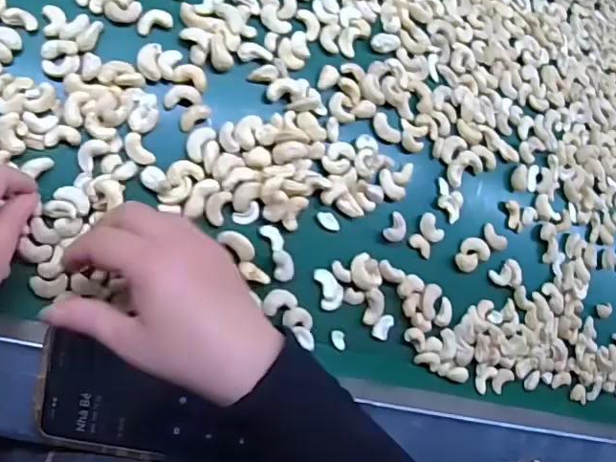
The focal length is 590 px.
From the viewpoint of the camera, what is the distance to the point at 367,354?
429 millimetres

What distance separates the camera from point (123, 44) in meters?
0.38

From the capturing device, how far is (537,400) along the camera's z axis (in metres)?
0.49

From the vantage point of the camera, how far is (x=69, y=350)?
31.1 cm

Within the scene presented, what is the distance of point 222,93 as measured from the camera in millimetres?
402

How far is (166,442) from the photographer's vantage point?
0.33m

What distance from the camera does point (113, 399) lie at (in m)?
0.32

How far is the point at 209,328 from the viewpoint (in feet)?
0.92
